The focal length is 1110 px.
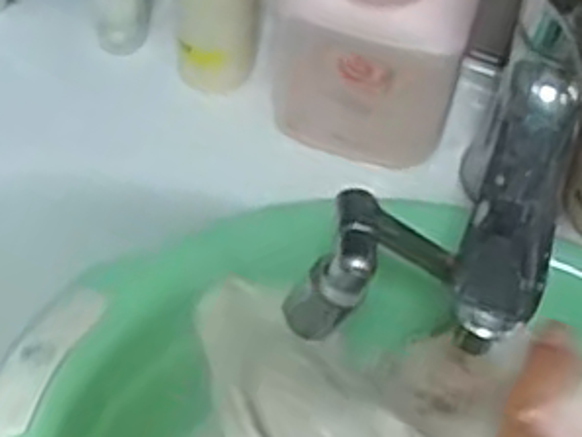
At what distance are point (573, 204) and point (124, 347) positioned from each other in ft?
0.779

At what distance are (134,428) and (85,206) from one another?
13.9cm

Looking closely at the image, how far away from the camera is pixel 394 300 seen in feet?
1.856

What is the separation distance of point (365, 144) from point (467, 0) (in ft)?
0.334

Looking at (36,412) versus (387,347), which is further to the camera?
(387,347)

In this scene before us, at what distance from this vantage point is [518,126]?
0.458 meters

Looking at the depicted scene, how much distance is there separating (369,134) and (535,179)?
0.428 ft

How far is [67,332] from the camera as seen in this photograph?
1.511ft

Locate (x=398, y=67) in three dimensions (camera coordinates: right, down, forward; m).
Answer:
(0.050, -0.070, 0.511)

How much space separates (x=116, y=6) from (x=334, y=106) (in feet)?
0.435

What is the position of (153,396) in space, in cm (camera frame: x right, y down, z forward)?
(-6.2, 8.1, 51.1)

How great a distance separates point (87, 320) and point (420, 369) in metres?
0.180

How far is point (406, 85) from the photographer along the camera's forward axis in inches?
20.48

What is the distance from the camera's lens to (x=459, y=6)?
50.2cm

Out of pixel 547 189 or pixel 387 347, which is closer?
pixel 547 189

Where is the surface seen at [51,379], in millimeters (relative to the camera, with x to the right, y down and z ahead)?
(-94, 63, 445)

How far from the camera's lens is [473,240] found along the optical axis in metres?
0.437

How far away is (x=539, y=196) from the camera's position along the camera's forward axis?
445 mm

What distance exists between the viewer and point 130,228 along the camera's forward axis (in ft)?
1.944

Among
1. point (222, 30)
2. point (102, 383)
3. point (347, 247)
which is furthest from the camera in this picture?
point (222, 30)

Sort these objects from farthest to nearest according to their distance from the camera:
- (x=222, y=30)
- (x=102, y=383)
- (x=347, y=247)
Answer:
1. (x=222, y=30)
2. (x=102, y=383)
3. (x=347, y=247)

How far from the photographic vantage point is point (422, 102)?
0.532 metres

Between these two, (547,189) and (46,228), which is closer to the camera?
(547,189)
